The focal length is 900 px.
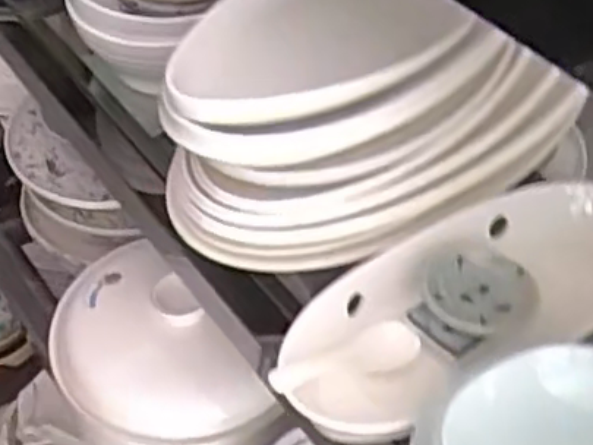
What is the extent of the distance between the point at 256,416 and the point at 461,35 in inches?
17.18

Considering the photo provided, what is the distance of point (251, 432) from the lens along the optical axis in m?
0.920

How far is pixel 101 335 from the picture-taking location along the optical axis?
98.1 centimetres

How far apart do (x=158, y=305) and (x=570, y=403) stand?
51.4 cm

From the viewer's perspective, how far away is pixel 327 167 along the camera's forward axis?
675mm

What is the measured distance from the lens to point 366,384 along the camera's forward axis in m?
0.654

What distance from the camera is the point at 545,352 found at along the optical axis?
59.6 cm

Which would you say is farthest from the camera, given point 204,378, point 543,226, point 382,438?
point 204,378

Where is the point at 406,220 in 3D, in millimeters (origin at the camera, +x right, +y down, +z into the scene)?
(85, -1, 715)

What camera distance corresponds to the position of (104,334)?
982 mm

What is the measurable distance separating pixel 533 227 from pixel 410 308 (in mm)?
140

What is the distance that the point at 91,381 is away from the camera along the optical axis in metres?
0.956

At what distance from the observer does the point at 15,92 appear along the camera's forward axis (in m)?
1.392

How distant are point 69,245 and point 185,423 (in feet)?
1.152

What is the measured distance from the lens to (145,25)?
2.792ft

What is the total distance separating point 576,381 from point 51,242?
78.8 cm

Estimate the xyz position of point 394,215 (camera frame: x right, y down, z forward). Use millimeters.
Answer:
(75, -4, 708)

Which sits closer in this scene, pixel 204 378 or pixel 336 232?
pixel 336 232

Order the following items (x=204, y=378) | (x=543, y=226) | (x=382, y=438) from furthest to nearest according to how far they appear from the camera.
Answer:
(x=204, y=378) → (x=543, y=226) → (x=382, y=438)

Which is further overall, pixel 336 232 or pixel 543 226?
pixel 543 226

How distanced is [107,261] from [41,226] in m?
0.147

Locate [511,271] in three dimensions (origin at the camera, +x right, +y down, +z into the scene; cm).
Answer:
(16.2, 3.8, 69.8)

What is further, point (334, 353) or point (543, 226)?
point (543, 226)
